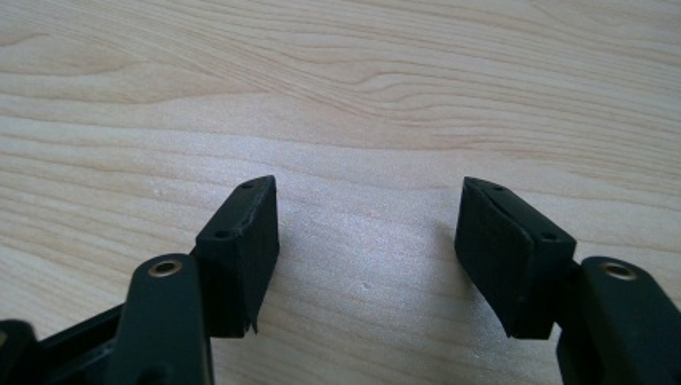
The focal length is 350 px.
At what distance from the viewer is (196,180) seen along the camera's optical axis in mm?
119

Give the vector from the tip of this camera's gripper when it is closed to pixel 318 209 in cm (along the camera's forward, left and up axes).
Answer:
(0.1, 1.6, 0.1)

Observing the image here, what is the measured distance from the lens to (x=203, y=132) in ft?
0.423

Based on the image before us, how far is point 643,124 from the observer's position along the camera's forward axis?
0.435ft

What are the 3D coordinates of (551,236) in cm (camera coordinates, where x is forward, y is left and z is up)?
(6.5, -4.0, -0.8)

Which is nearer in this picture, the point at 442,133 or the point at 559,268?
the point at 559,268

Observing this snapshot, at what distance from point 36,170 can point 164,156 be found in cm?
4.4

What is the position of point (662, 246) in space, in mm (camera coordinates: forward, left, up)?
(108, -101, -17)

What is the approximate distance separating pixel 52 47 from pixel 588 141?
223 millimetres

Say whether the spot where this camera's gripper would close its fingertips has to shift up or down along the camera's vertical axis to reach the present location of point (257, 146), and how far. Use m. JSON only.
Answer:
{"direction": "up", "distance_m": 0.023}

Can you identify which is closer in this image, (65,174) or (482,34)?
(65,174)

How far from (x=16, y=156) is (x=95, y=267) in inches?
2.27

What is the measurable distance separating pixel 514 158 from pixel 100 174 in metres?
0.145

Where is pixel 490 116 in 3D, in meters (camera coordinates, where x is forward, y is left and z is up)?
(0.134, -0.058, 0.029)

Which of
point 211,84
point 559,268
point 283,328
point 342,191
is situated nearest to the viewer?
point 559,268

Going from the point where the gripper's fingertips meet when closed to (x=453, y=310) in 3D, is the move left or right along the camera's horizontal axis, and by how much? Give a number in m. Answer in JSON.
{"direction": "right", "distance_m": 0.023}

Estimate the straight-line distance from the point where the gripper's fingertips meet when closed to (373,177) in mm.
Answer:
14

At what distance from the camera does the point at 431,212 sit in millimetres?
113

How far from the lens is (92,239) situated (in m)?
0.108

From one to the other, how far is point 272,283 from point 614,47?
0.177 meters

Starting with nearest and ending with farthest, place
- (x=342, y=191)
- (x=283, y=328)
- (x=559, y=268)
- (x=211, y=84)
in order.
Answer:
(x=559, y=268) < (x=283, y=328) < (x=342, y=191) < (x=211, y=84)

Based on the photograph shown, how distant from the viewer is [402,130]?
0.426ft

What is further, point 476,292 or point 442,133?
point 442,133

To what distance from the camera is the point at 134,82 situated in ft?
0.463

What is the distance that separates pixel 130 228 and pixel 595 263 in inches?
4.79

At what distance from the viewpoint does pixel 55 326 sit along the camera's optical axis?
0.095 meters

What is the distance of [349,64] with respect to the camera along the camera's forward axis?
0.147 metres
